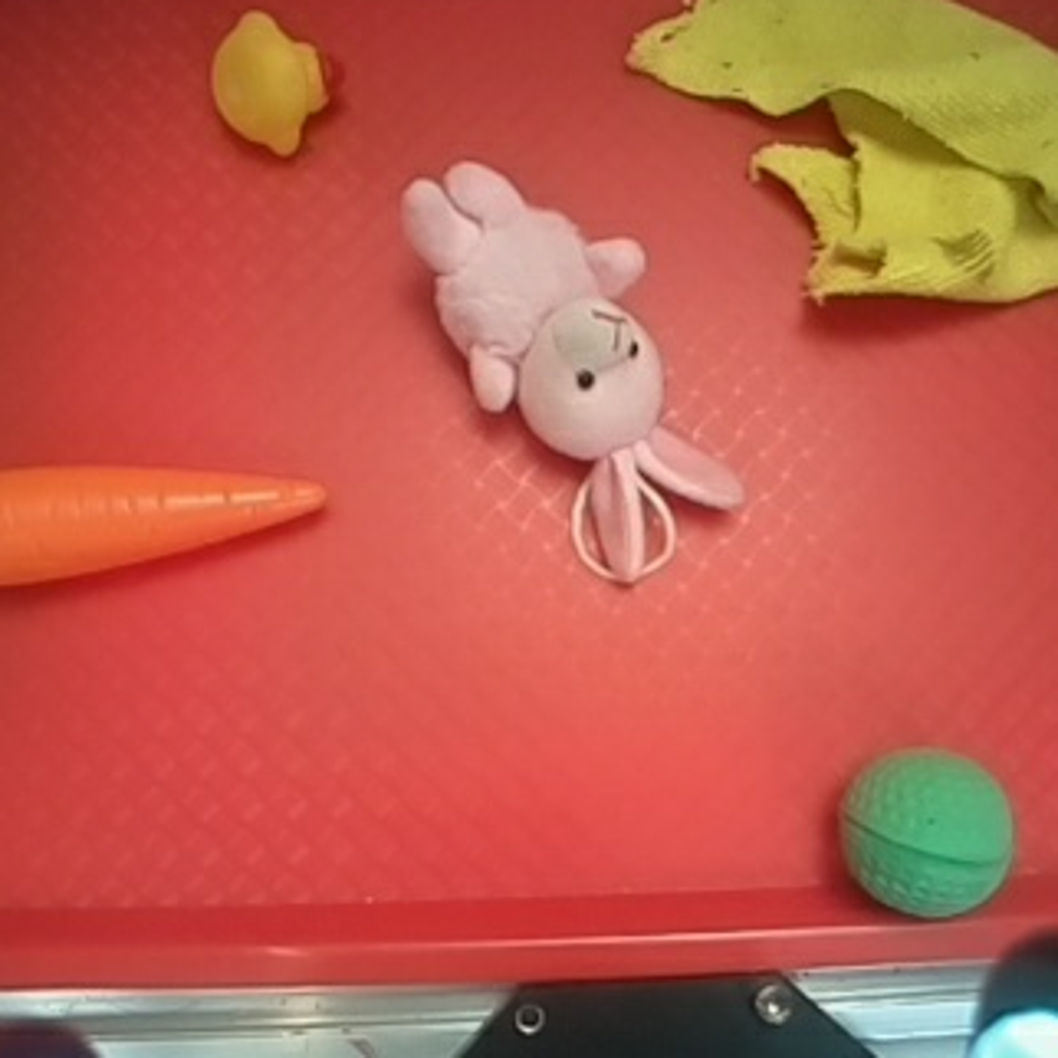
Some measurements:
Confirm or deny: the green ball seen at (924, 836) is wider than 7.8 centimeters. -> No
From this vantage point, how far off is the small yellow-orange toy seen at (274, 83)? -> The z-distance from the camera to the small yellow-orange toy seen at (274, 83) is 27.7 centimeters.
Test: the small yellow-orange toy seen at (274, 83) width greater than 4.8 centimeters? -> No
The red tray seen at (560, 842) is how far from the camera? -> The red tray seen at (560, 842) is at a depth of 27.9 centimeters.
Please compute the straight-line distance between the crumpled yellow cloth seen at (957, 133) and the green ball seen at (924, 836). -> The vector from the crumpled yellow cloth seen at (957, 133) to the green ball seen at (924, 836) has a length of 18.4 centimeters.
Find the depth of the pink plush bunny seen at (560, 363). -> The distance from the camera to the pink plush bunny seen at (560, 363) comes out to 26.2 centimeters.
